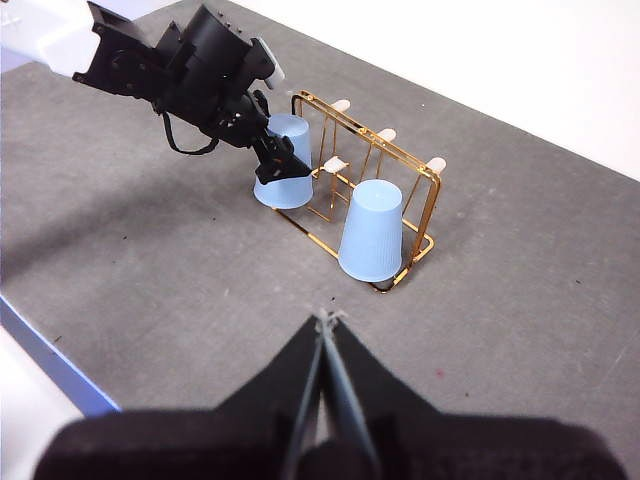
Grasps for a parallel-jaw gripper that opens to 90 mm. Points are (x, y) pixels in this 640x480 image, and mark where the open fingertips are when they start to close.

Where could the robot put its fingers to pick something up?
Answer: [[339, 212], [408, 228]]

